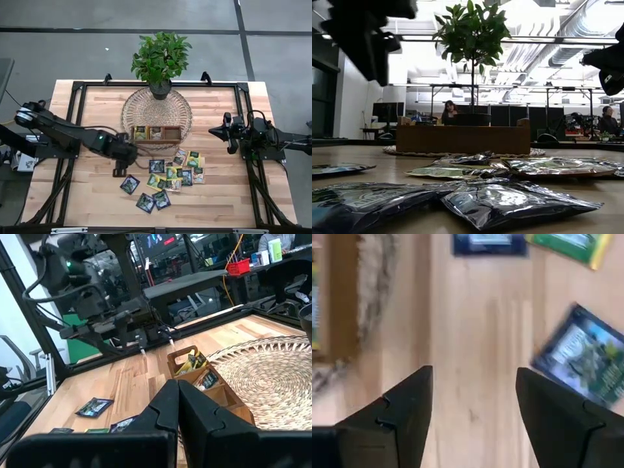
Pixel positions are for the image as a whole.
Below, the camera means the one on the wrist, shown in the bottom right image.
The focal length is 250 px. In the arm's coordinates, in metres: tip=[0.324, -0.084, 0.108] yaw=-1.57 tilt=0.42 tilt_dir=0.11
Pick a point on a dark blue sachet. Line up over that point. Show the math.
Dark blue sachet: at (589, 353)
Spot straight below the gripper: (475, 367)
Error right in the image: about 0.097 m
Error up in the image: about 0.011 m
Image right, in the arm's axes = (cos(yaw), sin(yaw)) = (cos(-1.57), sin(-1.57)) = (0.001, -1.000)
Image up, in the arm's axes = (-sin(yaw), cos(yaw)) = (1.000, 0.001)
Move = error right * image right + error up * image up = 0.097 * (0.001, -1.000) + 0.011 * (1.000, 0.001) = (0.011, -0.097) m
Target = tip + move = (0.324, -0.084) + (0.011, -0.097) = (0.335, -0.181) m
Length of the move = sqrt(0.011^2 + (-0.097)^2) = 0.098 m
Lined up to begin with (within 0.02 m)? 0.098 >= 0.02, so no
